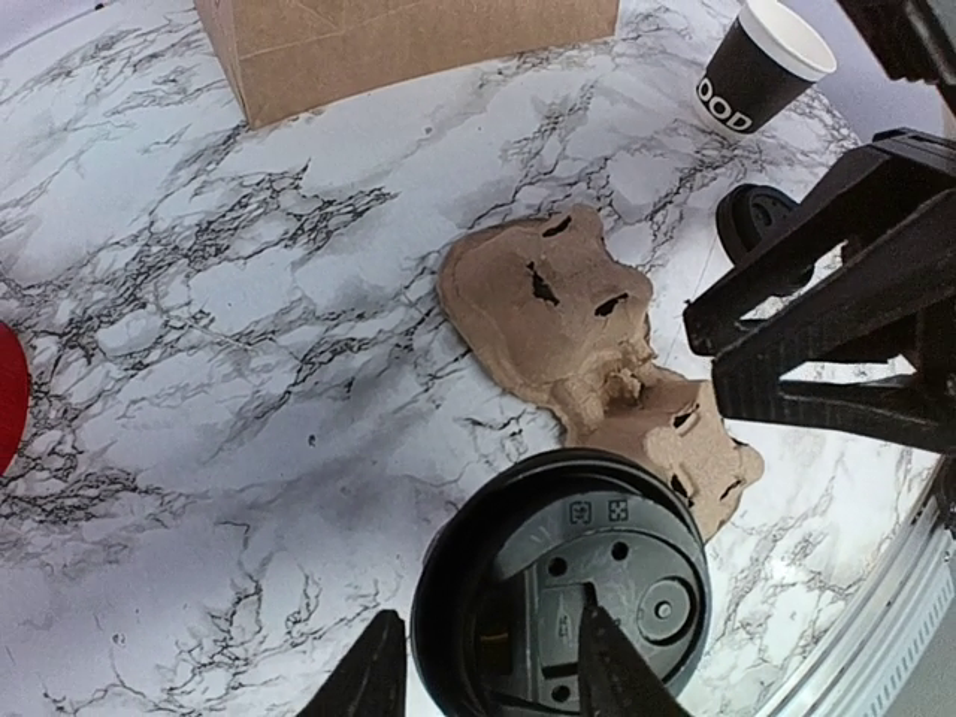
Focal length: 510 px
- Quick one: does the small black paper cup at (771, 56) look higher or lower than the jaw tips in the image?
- In the image, the small black paper cup at (771, 56) appears higher than the jaw tips.
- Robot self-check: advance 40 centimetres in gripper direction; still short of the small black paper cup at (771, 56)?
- No.
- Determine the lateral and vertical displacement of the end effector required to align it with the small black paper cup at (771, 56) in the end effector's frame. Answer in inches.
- It's 7.9 inches to the right and 6.9 inches up in the gripper's frame.
